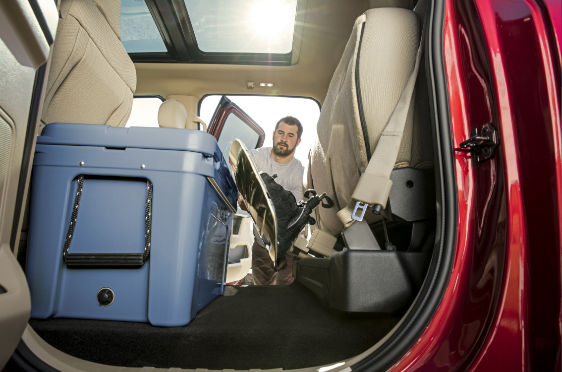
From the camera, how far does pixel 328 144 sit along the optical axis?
3.23ft

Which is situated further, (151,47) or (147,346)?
(151,47)

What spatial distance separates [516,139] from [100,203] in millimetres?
945

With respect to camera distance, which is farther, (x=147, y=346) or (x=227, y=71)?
(x=227, y=71)

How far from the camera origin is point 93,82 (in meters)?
0.94

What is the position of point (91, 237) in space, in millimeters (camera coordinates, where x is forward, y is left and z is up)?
(679, 477, -130)

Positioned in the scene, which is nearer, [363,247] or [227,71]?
[363,247]

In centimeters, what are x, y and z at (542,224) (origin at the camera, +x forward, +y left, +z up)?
(48, -47, -7)

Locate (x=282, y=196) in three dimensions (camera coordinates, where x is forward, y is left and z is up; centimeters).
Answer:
(106, -1, -4)

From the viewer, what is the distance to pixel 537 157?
0.50m

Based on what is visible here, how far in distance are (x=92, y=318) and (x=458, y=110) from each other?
100cm

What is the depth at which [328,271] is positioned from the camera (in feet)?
2.59

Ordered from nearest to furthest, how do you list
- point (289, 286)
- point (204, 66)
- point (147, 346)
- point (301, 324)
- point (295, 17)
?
point (147, 346) → point (301, 324) → point (289, 286) → point (295, 17) → point (204, 66)

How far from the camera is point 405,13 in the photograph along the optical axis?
751 mm

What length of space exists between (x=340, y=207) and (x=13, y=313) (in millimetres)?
895

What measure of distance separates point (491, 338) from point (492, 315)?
39 mm

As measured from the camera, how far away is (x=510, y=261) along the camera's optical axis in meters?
0.49

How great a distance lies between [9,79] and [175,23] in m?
1.38

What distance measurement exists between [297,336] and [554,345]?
18.1 inches

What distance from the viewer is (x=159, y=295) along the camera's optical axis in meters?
0.66

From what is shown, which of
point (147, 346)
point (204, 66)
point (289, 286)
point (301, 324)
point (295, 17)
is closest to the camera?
point (147, 346)

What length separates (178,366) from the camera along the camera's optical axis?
600mm

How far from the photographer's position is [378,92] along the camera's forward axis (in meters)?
0.70
